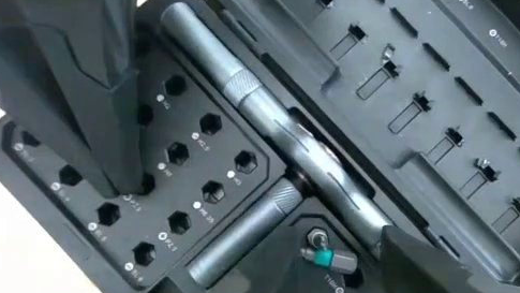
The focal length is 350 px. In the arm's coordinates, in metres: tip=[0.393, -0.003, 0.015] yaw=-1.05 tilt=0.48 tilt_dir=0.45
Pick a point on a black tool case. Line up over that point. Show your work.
Black tool case: pixel (472, 113)
Where the gripper would land: (338, 246)
Offset right in the picture ≈ 0.055 m
Offset up in the picture ≈ 0.052 m
Picture right, in the arm's axes = (cos(yaw), sin(yaw)) = (cos(-1.05), sin(-1.05)) = (0.498, -0.867)
Picture up, in the arm's axes = (-sin(yaw), cos(yaw)) = (0.867, 0.498)
Move = offset right * picture right + offset up * picture up = 0.055 * (0.498, -0.867) + 0.052 * (0.867, 0.498) = (0.072, -0.022) m
Goal = tip + move = (0.393, -0.003) + (0.072, -0.022) = (0.465, -0.025) m
Distance to move = sqrt(0.072^2 + (-0.022)^2) = 0.075 m
Lined up already (within 0.02 m)? 0.075 >= 0.02, so no
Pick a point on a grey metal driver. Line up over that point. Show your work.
Grey metal driver: pixel (248, 91)
Where the gripper would land: (338, 246)
Offset right in the picture ≈ -0.032 m
Offset up in the picture ≈ 0.054 m
Picture right, in the arm's axes = (cos(yaw), sin(yaw)) = (cos(-1.05), sin(-1.05)) = (0.498, -0.867)
Picture up, in the arm's axes = (-sin(yaw), cos(yaw)) = (0.867, 0.498)
Move = offset right * picture right + offset up * picture up = -0.032 * (0.498, -0.867) + 0.054 * (0.867, 0.498) = (0.031, 0.055) m
Goal = tip + move = (0.393, -0.003) + (0.031, 0.055) = (0.424, 0.052) m
Distance to move = sqrt(0.031^2 + 0.055^2) = 0.063 m
Lined up already (within 0.02 m)? 0.063 >= 0.02, so no
